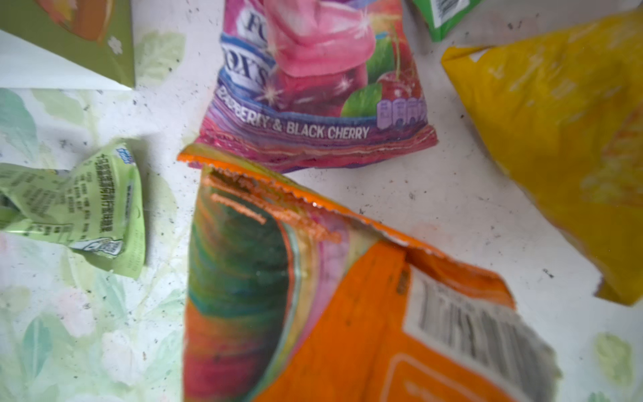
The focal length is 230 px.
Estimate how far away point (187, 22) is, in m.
0.147
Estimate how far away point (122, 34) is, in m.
0.143
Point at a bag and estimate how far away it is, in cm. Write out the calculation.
Location: (318, 101)
Endpoints: (217, 86), (420, 86)
Size in pixels = 420 - 217 = 203 px
Real size ≈ 9.2 cm
Depth = focal length · real size / size in pixels = 230 · 9.2 / 203 = 10.4 cm
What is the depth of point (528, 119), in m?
0.098
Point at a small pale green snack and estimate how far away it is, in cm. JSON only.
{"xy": [79, 208], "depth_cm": 13.0}
